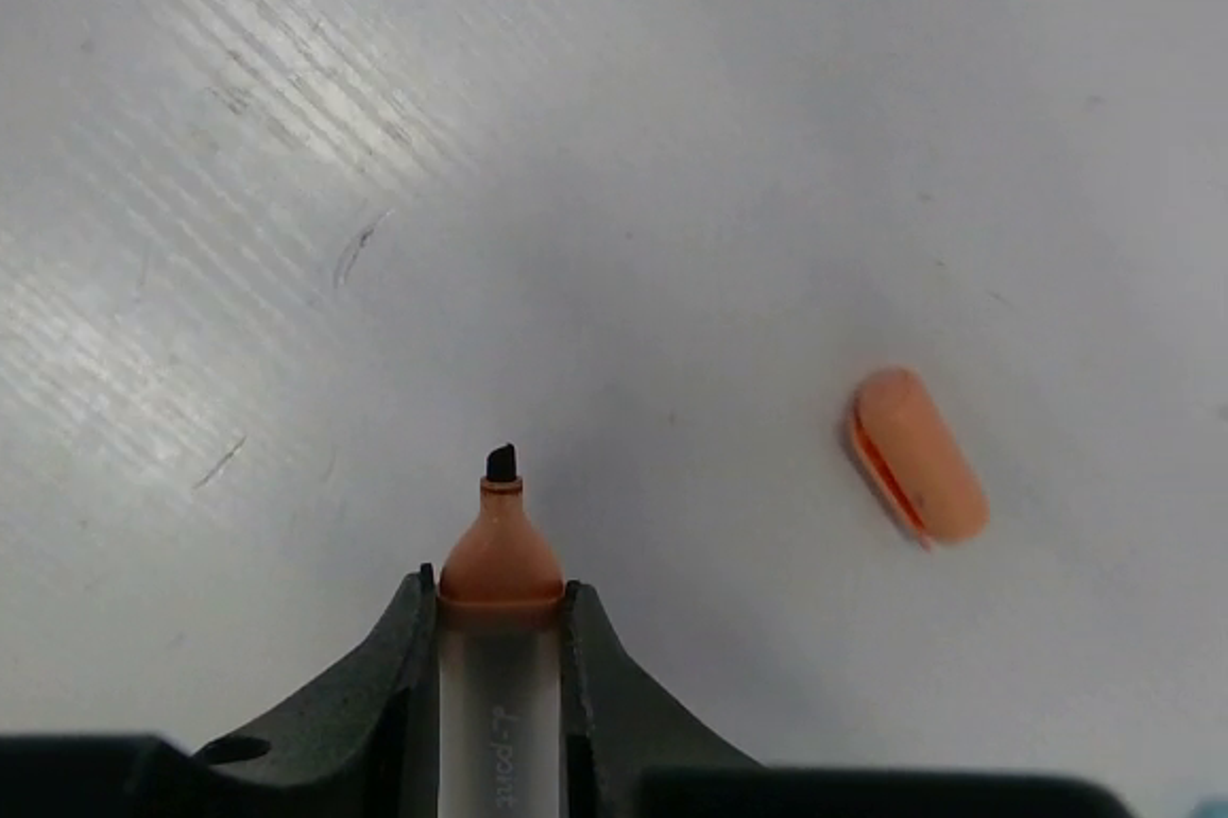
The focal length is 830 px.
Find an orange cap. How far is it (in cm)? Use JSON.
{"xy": [904, 447], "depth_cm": 18.9}
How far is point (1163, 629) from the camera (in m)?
0.236
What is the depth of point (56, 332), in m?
0.176
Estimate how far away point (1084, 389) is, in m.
0.210
